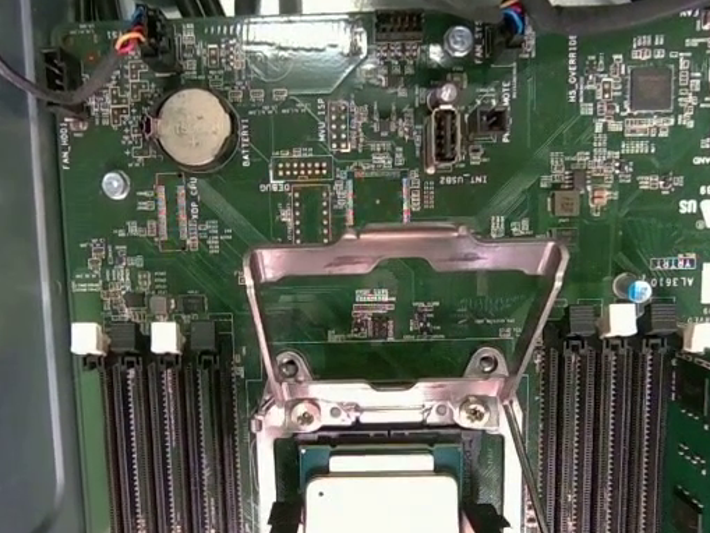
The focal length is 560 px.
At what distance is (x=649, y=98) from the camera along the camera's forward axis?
0.152 metres

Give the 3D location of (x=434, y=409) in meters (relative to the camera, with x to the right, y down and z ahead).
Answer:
(0.022, 0.039, 0.151)

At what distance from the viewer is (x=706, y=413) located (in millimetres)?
135

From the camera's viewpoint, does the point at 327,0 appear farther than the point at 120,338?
Yes

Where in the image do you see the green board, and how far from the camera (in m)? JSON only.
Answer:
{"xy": [553, 115], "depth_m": 0.152}

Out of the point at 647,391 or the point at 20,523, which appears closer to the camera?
the point at 20,523

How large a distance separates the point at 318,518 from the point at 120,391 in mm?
66

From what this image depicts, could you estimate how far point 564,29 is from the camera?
0.138 meters

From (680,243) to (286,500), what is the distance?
0.434 ft

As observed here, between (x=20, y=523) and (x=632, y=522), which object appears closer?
(x=20, y=523)

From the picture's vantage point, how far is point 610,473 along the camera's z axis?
0.509 feet

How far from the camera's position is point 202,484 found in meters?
0.156

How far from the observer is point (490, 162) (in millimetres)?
153

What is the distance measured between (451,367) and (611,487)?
5.7 cm

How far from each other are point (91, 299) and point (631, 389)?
154mm

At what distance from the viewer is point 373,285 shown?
15.5 centimetres

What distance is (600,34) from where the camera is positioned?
151 mm

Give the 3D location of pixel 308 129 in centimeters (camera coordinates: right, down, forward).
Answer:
(-1.3, -3.7, 15.2)
